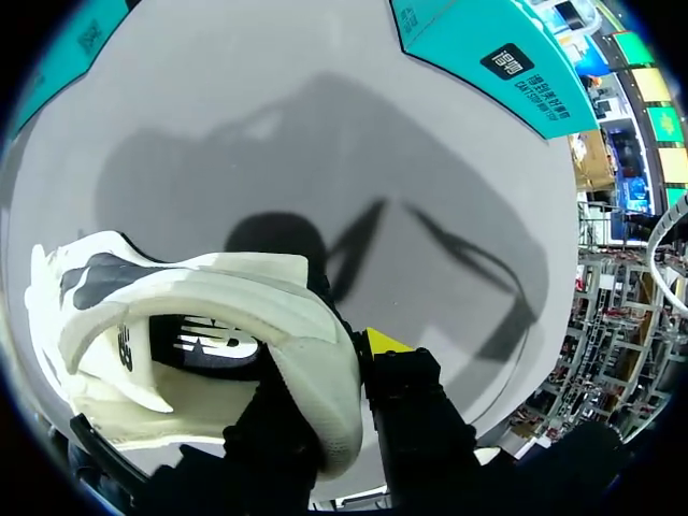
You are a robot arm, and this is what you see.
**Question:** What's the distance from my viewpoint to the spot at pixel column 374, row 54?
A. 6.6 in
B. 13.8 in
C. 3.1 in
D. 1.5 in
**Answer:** A.

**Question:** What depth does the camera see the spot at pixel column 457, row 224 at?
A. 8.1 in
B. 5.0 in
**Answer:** A.

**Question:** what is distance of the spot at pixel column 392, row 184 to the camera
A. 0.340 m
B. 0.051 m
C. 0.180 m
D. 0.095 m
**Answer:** C.

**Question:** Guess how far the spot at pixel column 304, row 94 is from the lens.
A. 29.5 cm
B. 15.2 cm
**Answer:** B.

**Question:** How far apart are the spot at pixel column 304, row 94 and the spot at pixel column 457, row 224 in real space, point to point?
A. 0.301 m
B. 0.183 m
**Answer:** B.

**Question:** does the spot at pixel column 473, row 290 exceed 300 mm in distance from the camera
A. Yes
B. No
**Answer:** B.

